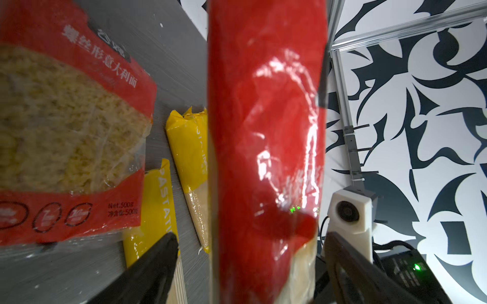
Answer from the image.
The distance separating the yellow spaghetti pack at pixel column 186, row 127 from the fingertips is 288 millimeters.
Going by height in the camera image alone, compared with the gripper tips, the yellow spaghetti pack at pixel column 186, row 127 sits higher.
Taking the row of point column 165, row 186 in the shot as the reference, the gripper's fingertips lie below it.
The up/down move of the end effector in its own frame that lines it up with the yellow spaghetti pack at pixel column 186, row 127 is 34 millimeters down.
